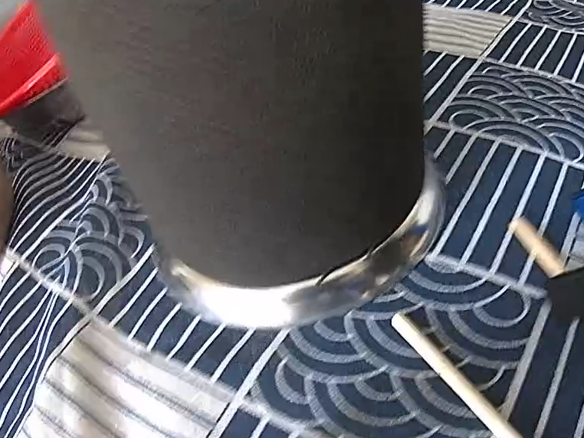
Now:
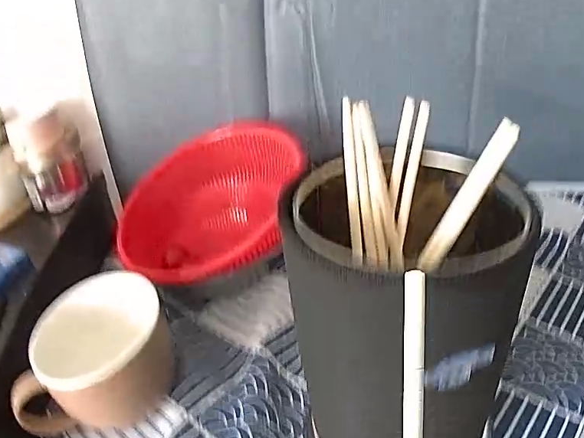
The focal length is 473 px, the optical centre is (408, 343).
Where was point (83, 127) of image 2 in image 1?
out of view
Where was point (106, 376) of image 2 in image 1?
out of view
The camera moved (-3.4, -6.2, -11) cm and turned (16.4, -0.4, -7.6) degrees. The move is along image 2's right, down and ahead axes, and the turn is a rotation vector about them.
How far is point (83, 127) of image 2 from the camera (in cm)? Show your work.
Match in image 1: out of view, so can't triangulate
Depth by eye ≈ 35.9 cm
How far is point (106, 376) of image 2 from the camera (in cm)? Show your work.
Match in image 1: out of view, so can't triangulate
Depth by eye ≈ 22.6 cm
